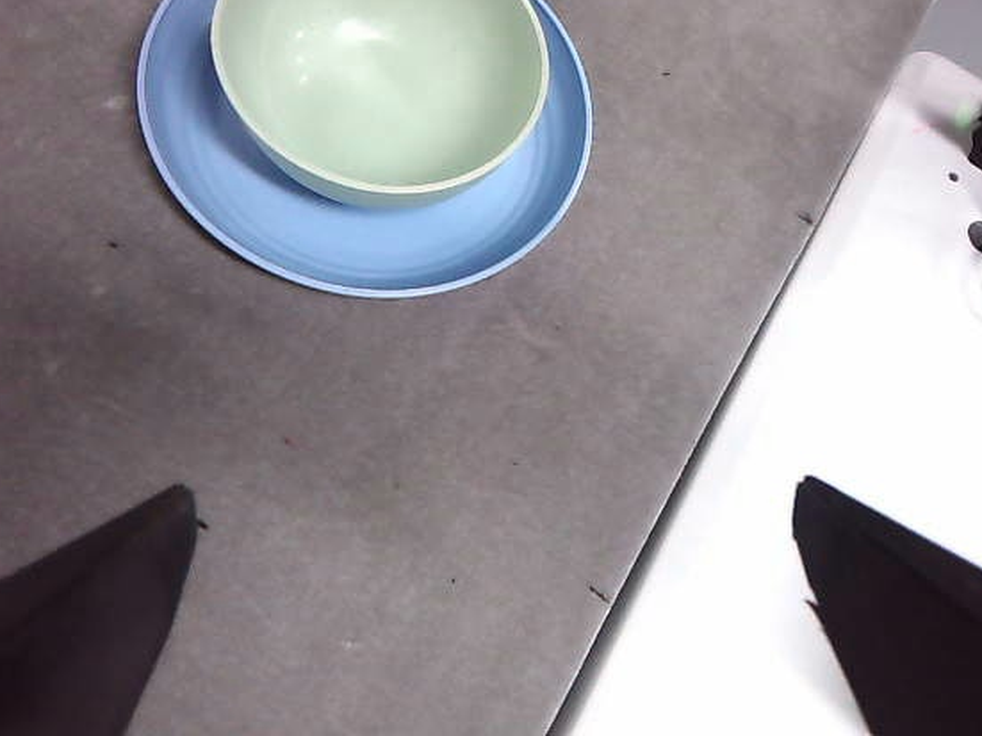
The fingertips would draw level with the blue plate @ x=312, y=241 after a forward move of 9.3 in.
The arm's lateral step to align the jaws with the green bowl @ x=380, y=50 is 2.3 in left.
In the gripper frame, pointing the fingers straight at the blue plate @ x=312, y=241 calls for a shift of 3.2 in left and 1.0 in down.
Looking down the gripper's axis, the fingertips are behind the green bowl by 12.0 in.
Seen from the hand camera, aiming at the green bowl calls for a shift up.
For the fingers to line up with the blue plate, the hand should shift 3.2 in left.
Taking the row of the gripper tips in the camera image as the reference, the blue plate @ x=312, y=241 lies above it.
